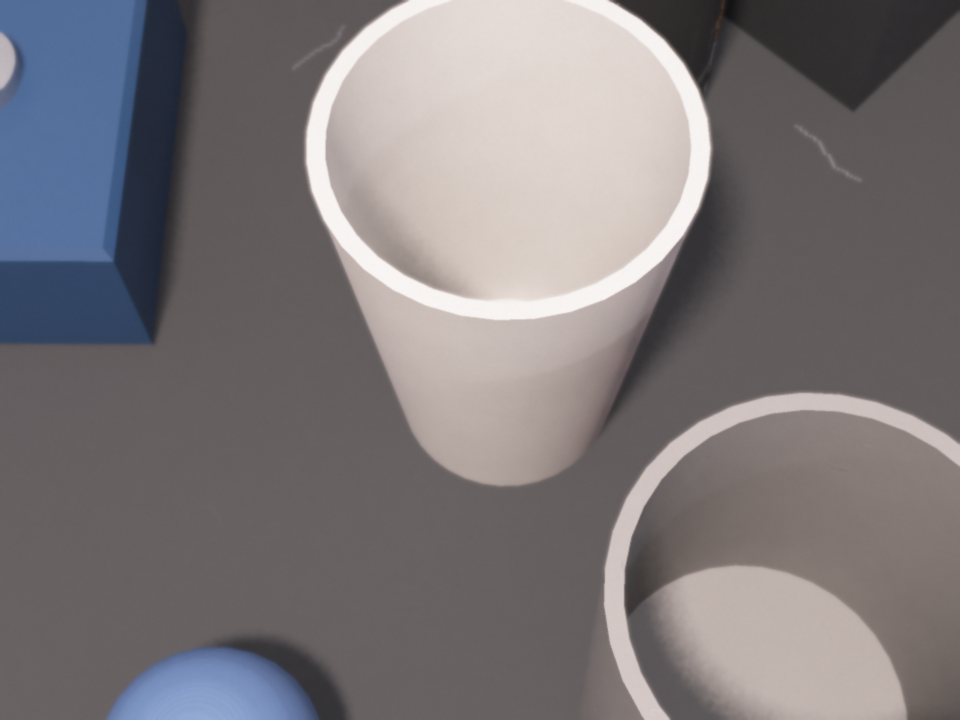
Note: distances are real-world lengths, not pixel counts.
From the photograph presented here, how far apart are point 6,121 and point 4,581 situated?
0.320ft

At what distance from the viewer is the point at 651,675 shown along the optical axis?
0.314 meters

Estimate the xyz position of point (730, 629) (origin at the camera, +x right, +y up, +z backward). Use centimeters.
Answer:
(5.2, -5.5, -31.8)

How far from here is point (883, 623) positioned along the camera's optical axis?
1.017 feet

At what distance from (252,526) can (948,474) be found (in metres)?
0.151

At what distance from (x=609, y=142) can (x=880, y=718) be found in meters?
0.127

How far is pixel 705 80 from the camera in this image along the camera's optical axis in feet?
1.197

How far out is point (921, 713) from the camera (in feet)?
0.980

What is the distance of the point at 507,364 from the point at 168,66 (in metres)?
0.148

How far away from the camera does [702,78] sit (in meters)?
0.359

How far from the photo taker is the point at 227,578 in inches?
12.93

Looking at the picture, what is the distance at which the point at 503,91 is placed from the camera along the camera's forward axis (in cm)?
29.1

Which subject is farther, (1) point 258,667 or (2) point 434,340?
(1) point 258,667

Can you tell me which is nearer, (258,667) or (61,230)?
(258,667)

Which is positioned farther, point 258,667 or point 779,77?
point 779,77

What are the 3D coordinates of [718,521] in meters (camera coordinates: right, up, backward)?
(0.045, -0.031, -0.295)

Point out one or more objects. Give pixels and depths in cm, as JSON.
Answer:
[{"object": "cup", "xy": [507, 210], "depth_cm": 32.3}]

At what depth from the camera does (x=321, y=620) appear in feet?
1.064
